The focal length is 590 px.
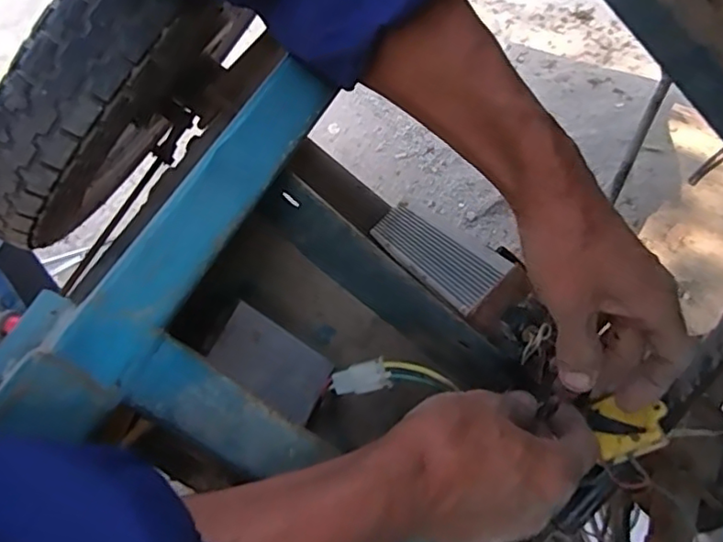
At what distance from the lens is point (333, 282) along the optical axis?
18.40 inches

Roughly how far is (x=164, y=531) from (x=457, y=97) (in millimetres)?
257

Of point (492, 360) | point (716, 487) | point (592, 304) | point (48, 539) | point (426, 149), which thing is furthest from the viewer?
point (426, 149)

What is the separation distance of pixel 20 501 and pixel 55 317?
0.440 feet

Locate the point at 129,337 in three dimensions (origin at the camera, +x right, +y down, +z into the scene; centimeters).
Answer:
(-11.0, 3.1, 28.0)

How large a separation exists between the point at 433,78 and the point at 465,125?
0.109ft

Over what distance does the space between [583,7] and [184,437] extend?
1831 mm

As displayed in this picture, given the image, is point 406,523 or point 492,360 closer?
point 406,523

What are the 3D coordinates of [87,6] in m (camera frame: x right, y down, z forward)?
(-0.166, -0.160, 0.351)

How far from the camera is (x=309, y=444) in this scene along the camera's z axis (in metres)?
0.320

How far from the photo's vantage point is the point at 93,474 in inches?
8.62

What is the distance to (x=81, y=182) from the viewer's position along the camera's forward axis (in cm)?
42.3

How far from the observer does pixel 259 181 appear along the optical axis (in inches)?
12.70

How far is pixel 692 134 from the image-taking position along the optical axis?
4.752ft

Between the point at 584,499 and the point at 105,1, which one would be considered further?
the point at 584,499

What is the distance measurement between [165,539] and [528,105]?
0.899 ft

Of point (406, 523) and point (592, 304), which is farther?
point (592, 304)

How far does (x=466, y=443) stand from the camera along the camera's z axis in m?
0.299

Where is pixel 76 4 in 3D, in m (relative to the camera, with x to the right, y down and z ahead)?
(-0.173, -0.162, 0.352)

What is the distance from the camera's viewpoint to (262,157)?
1.064 ft

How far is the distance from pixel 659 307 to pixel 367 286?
19.8cm

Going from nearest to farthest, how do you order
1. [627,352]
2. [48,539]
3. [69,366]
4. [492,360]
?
[48,539] → [69,366] → [627,352] → [492,360]

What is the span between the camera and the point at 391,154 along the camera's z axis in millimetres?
1556
